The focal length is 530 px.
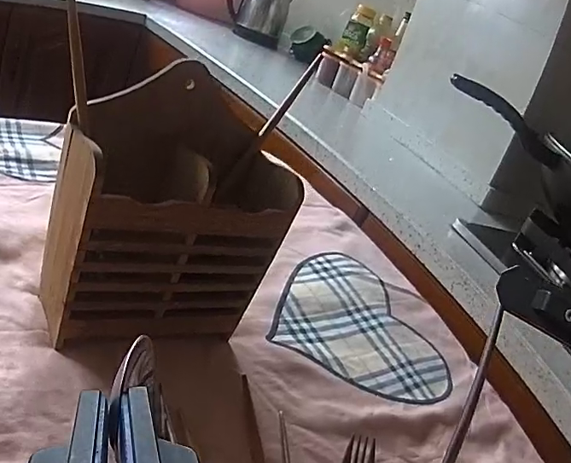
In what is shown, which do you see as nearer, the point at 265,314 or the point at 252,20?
the point at 265,314

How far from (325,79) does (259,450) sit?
3.611 feet

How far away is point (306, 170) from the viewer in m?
0.816

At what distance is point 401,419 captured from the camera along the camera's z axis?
0.395m

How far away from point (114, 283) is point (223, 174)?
11.3cm

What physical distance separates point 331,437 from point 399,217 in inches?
14.55

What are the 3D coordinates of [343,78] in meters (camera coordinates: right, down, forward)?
(0.156, -0.364, 1.241)

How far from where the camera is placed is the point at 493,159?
35.43 inches

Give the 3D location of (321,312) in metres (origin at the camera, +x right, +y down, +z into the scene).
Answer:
(0.034, 0.072, 0.480)

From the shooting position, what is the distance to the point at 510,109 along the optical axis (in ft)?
2.233

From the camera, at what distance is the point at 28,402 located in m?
0.260

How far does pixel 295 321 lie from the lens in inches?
17.95

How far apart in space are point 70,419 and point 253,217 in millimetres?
165

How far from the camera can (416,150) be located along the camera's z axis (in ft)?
3.381

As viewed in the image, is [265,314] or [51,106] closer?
[265,314]

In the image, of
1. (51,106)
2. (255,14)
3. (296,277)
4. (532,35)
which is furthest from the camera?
(255,14)

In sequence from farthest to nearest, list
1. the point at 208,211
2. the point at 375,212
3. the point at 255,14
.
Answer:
the point at 255,14, the point at 375,212, the point at 208,211

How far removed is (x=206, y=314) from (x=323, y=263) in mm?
214

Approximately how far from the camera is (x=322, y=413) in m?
0.370

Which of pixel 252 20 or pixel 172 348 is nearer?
pixel 172 348

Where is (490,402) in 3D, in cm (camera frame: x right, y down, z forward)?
(21.3, 15.7, 47.6)

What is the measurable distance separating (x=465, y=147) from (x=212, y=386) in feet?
2.513

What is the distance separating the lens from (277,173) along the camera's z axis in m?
0.360
